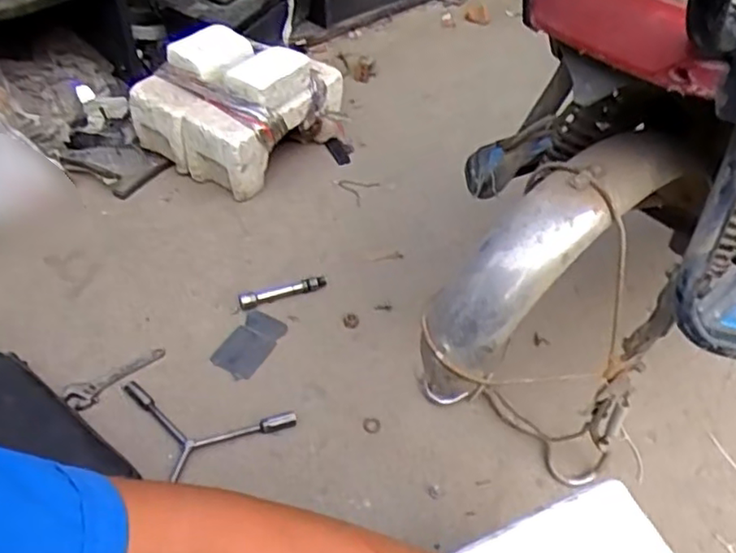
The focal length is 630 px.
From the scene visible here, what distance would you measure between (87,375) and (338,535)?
63.7 cm

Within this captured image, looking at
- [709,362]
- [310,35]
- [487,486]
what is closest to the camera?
[487,486]

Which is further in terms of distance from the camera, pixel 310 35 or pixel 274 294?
pixel 310 35

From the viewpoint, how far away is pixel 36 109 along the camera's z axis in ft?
4.005

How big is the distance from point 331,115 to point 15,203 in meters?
0.577

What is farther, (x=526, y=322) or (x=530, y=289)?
(x=526, y=322)

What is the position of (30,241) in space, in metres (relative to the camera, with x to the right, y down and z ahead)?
(-0.545, -0.057, 1.025)

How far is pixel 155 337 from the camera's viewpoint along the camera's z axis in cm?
90.6

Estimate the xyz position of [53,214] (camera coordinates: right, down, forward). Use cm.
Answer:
(-53.4, -10.5, 107.6)

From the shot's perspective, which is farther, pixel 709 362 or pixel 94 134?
pixel 94 134

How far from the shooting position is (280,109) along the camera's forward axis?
3.715ft

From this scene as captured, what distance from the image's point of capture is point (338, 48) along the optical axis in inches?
61.86

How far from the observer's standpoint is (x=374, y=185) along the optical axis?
1203mm

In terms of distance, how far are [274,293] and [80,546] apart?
0.699 meters

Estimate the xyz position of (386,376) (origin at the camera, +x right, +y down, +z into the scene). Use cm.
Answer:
(2.6, 14.0, 88.8)

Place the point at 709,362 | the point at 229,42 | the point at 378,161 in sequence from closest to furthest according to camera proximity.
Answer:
1. the point at 709,362
2. the point at 229,42
3. the point at 378,161

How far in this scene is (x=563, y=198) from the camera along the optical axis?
54.2cm

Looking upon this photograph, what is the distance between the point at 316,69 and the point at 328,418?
700mm

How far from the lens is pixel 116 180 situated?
1134 millimetres

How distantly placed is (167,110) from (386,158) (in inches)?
17.73

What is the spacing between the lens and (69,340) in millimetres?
893

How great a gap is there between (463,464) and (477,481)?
0.026m

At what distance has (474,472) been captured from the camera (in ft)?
2.666
